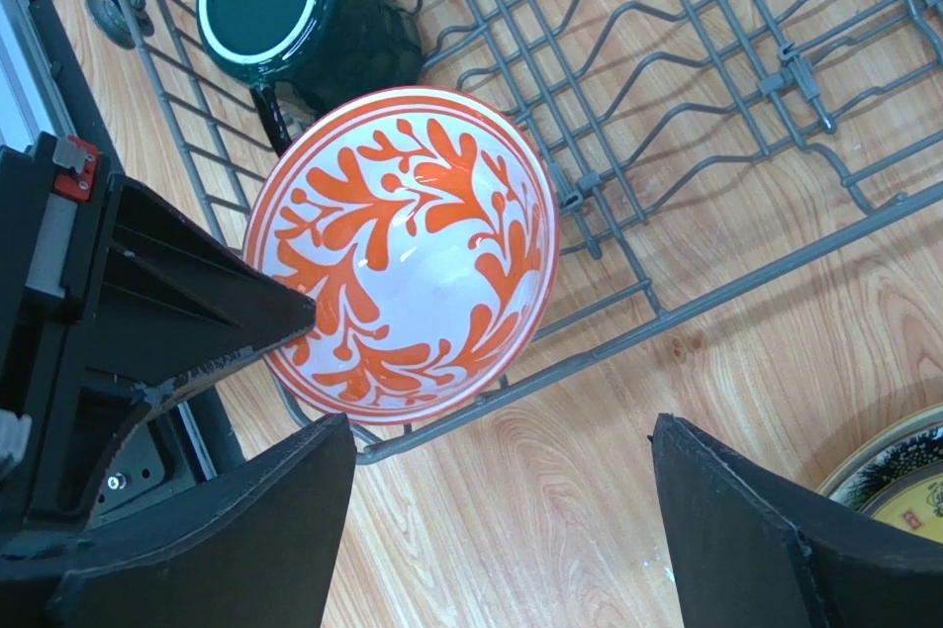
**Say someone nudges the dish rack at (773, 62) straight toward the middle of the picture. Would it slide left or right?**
Left

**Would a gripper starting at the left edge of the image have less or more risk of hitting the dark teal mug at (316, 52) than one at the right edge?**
More

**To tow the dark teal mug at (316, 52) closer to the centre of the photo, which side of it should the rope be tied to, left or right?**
Right

